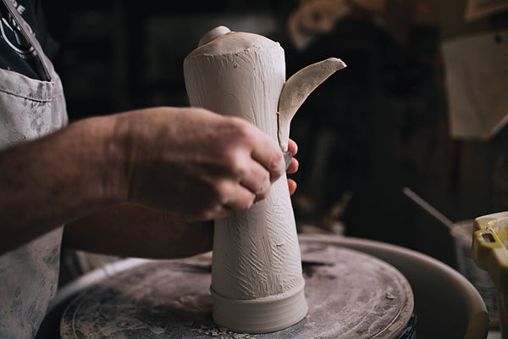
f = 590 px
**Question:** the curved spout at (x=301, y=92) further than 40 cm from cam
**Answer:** yep

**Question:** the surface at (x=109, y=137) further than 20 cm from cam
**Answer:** yep

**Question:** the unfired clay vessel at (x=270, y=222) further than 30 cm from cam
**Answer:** yep

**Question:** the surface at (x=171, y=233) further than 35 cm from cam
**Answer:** yep

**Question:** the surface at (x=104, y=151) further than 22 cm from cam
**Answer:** yep

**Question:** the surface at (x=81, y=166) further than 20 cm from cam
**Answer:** yep

